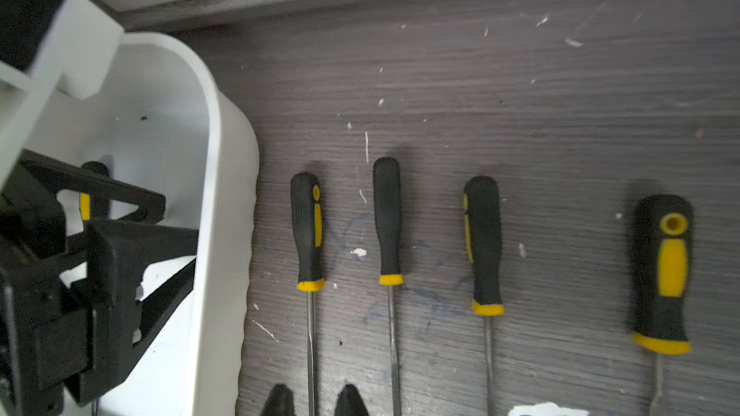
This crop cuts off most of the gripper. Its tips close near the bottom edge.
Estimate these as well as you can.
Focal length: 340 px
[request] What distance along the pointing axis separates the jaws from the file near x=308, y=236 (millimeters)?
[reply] 95 mm
